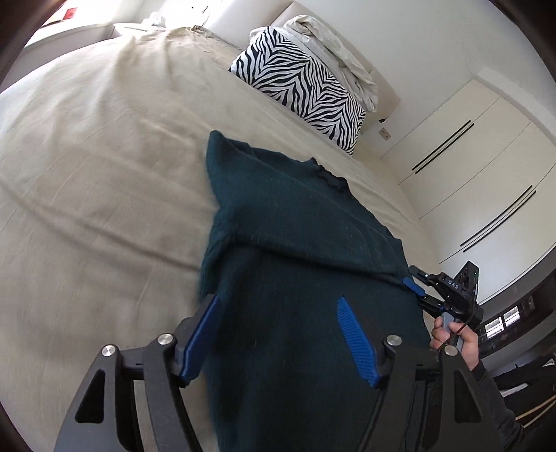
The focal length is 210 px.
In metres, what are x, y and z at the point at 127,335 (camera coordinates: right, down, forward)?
(-0.092, 0.060, 0.096)

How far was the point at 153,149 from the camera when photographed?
0.591 ft

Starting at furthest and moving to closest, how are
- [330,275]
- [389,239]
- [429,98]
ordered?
[429,98] → [389,239] → [330,275]

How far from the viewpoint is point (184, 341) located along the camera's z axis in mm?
72

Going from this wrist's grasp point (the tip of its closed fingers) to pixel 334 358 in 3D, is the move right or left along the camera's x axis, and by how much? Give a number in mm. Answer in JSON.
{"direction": "right", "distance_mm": 57}

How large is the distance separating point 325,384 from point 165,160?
0.269 m

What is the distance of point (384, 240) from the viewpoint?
42.8 centimetres

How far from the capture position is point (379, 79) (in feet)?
4.717

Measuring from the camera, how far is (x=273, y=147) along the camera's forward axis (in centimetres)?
35.6

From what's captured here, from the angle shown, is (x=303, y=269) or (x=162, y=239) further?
(x=303, y=269)

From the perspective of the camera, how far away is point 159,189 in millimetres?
165

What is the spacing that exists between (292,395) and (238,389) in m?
0.048

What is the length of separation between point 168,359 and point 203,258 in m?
0.104

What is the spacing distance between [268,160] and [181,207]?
0.177m

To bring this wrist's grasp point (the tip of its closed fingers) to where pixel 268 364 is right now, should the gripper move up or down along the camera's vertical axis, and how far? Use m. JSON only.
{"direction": "down", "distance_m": 0.064}

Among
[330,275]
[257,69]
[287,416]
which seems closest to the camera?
[287,416]

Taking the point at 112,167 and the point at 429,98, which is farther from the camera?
the point at 429,98

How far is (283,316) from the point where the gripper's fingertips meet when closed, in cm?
6.0

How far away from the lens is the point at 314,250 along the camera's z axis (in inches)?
9.73

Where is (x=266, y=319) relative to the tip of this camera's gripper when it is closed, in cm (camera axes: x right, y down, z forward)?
(-0.9, 3.2, 3.8)

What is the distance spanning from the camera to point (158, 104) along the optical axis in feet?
0.727

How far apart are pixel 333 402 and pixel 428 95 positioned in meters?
2.843

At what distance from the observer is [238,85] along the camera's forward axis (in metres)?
0.480

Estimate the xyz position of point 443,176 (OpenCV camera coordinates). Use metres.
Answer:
(1.685, -0.632, 1.593)

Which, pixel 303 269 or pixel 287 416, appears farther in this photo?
pixel 303 269

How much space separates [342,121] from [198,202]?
795 millimetres

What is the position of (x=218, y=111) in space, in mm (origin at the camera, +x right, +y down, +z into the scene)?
(-104, -224, 315)
